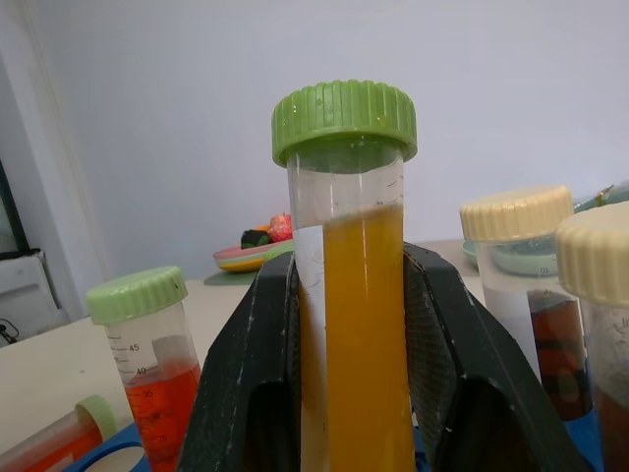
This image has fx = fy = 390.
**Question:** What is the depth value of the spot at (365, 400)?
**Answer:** 7.7 centimeters.

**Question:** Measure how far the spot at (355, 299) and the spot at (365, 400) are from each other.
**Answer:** 2.1 centimeters.

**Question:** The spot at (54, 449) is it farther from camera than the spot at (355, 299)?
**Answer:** Yes.

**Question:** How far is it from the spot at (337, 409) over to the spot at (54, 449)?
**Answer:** 23.8 centimeters.

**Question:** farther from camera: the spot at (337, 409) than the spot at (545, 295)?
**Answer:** No.

